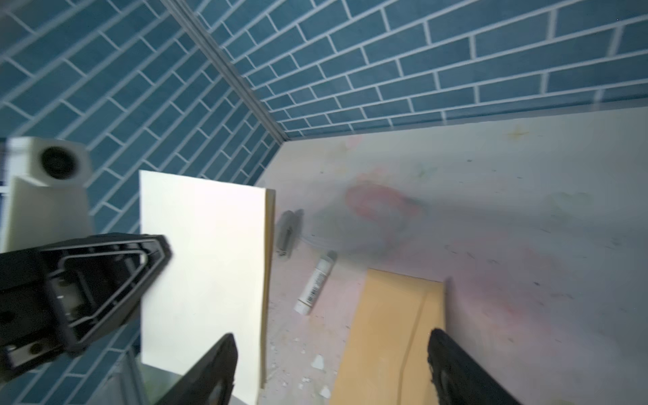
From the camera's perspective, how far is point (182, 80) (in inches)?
24.46

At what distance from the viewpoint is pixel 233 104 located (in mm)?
727

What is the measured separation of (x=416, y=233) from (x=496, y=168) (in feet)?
0.50

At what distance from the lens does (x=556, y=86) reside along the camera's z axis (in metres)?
0.35

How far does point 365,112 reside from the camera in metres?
0.59

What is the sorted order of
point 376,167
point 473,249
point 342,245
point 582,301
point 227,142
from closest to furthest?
point 582,301
point 473,249
point 342,245
point 376,167
point 227,142

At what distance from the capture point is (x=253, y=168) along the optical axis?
803 mm

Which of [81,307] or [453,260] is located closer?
[81,307]

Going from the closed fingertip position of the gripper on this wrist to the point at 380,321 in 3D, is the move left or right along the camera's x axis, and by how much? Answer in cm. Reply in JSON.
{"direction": "right", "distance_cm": 7.2}

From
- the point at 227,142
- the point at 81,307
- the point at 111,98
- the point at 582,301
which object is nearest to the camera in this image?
the point at 81,307

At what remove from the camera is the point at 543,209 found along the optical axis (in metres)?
0.29

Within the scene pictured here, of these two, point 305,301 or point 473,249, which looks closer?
point 473,249

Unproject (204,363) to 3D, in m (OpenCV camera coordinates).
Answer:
(-0.041, 0.047, 0.075)

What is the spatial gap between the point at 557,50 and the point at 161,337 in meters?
0.55

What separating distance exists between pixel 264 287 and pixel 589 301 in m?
0.32

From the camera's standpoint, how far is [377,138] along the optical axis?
54.7cm

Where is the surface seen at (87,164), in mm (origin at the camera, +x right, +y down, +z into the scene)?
(-196, -37, 185)

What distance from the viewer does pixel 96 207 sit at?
1.731 ft

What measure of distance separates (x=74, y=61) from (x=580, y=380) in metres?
0.92

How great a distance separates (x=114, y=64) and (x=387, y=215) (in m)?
0.69

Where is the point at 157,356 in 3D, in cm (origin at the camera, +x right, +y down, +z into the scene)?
(-12.5, 9.8, 16.5)

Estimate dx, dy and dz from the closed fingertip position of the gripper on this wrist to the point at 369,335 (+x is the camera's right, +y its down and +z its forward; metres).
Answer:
(0.056, 0.109, 0.223)

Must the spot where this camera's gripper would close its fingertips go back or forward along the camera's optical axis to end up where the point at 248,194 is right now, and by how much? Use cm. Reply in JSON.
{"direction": "forward", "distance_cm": 3.6}

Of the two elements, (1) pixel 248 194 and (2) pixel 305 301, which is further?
(2) pixel 305 301

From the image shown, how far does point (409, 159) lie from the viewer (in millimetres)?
456

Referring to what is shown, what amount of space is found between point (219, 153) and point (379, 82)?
512 mm

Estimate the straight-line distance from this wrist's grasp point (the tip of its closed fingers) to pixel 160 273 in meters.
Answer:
0.13
